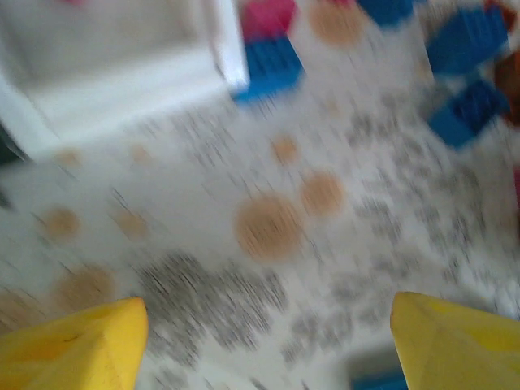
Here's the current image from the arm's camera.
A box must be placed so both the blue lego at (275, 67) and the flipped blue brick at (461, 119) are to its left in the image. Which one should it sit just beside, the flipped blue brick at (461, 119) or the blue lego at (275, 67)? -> The flipped blue brick.
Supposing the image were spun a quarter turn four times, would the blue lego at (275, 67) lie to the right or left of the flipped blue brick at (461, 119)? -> Left.
